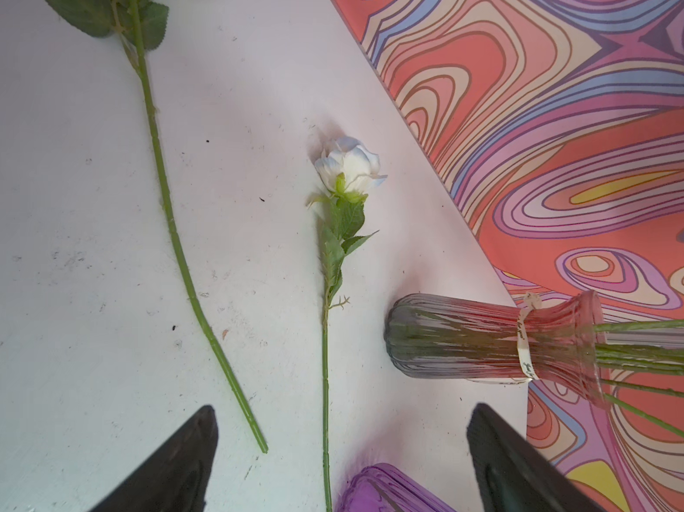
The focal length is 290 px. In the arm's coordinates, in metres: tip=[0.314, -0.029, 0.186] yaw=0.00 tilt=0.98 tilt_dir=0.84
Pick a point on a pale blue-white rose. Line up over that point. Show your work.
Pale blue-white rose: pixel (348, 158)
Spot straight below the gripper: (171, 366)
Gap right in the picture ~ 0.130 m
Gap up in the picture ~ 0.186 m
Picture right, in the arm's axes = (cos(yaw), sin(yaw)) = (cos(0.00), sin(0.00)) = (1.000, 0.000)
Picture up, in the arm's axes = (-sin(yaw), cos(yaw)) = (0.000, 1.000)
Move = gap right * picture right + gap up * picture up = 0.130 * (1.000, 0.000) + 0.186 * (0.000, 1.000) = (0.130, 0.186) m
Target = tip + move = (0.314, -0.029) + (0.130, 0.186) = (0.444, 0.157) m
Length of the move = sqrt(0.130**2 + 0.186**2) = 0.227 m
Lined up before the move (within 0.02 m)? 0.227 >= 0.02, so no
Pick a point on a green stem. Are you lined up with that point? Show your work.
Green stem: pixel (199, 318)
Spot straight below the gripper: (171, 366)
Gap right in the picture ~ 0.016 m
Gap up in the picture ~ 0.033 m
Picture right, in the arm's axes = (cos(yaw), sin(yaw)) = (cos(0.00), sin(0.00)) = (1.000, 0.000)
Picture up, in the arm's axes = (-sin(yaw), cos(yaw)) = (0.000, 1.000)
Move = gap right * picture right + gap up * picture up = 0.016 * (1.000, 0.000) + 0.033 * (0.000, 1.000) = (0.016, 0.033) m
Target = tip + move = (0.314, -0.029) + (0.016, 0.033) = (0.330, 0.004) m
Length of the move = sqrt(0.016**2 + 0.033**2) = 0.037 m
Lined up (within 0.02 m)? 0.037 >= 0.02, so no
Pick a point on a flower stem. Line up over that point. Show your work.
Flower stem: pixel (324, 320)
Spot straight below the gripper: (171, 366)
Gap right in the picture ~ 0.144 m
Gap up in the picture ~ 0.031 m
Picture right, in the arm's axes = (cos(yaw), sin(yaw)) = (cos(0.00), sin(0.00)) = (1.000, 0.000)
Picture up, in the arm's axes = (-sin(yaw), cos(yaw)) = (0.000, 1.000)
Move = gap right * picture right + gap up * picture up = 0.144 * (1.000, 0.000) + 0.031 * (0.000, 1.000) = (0.144, 0.031) m
Target = tip + move = (0.314, -0.029) + (0.144, 0.031) = (0.458, 0.002) m
Length of the move = sqrt(0.144**2 + 0.031**2) = 0.147 m
Lined up before the move (within 0.02 m)? 0.147 >= 0.02, so no
